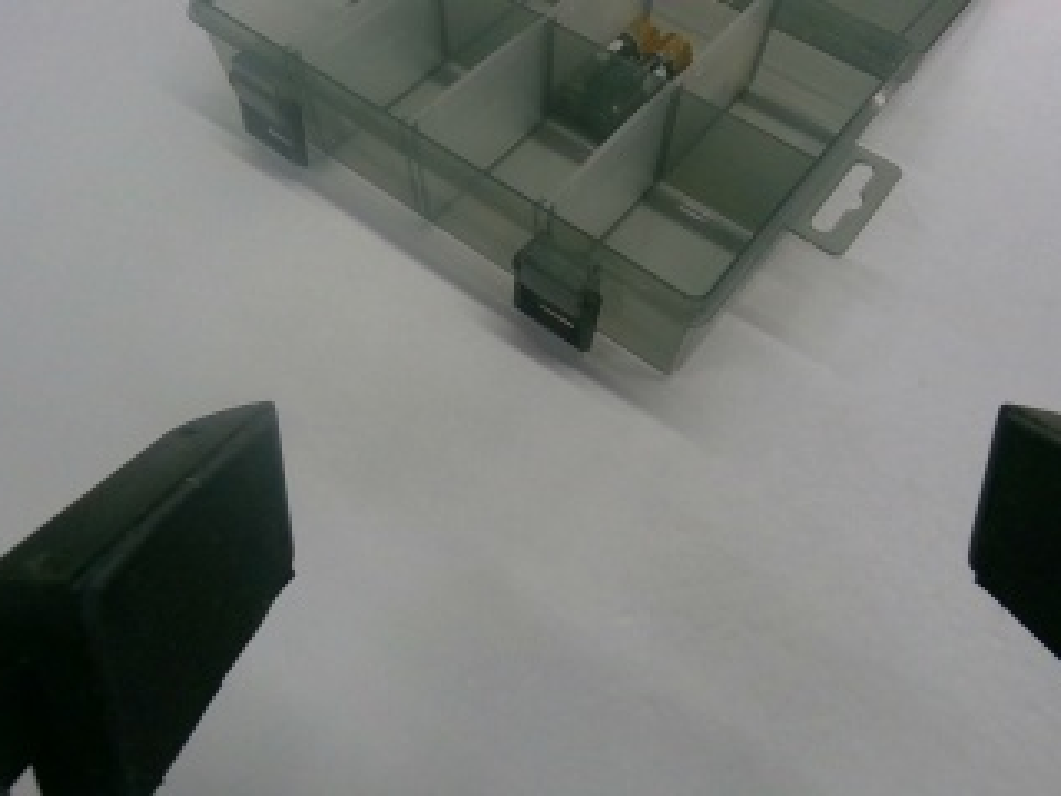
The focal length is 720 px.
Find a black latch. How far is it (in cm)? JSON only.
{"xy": [558, 296], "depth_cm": 19.5}
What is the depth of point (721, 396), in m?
0.21
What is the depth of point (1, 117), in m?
0.25
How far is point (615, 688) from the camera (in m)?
0.17
